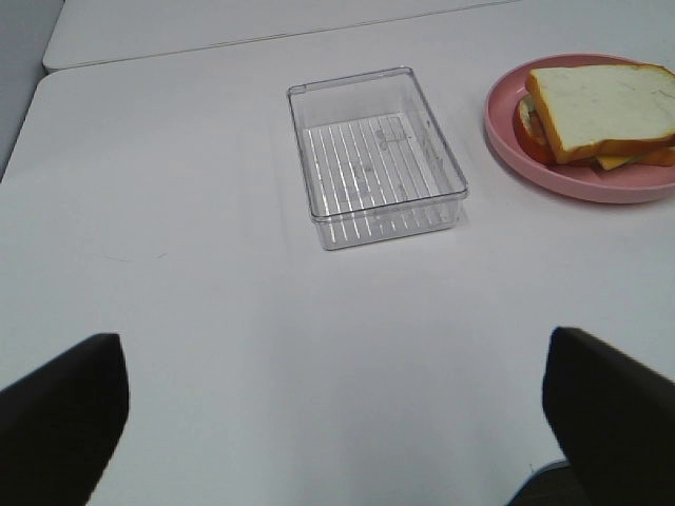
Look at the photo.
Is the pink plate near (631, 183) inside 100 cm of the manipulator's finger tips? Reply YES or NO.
YES.

